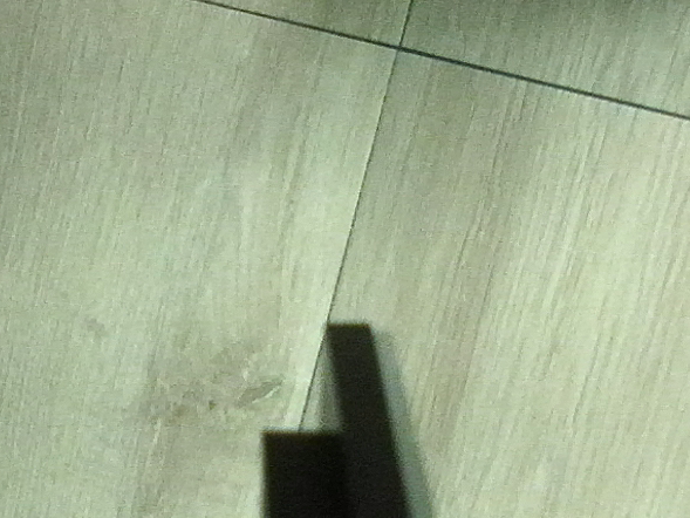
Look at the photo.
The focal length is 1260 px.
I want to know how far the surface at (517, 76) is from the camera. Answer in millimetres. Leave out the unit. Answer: 453
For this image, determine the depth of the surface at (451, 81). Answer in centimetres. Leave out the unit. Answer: 45.5
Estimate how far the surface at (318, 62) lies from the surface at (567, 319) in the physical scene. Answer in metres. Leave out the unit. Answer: 0.128
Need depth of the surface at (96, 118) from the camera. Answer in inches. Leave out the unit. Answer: 18.7
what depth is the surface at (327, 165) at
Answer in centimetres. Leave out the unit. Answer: 46.5
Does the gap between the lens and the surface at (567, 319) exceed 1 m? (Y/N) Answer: N
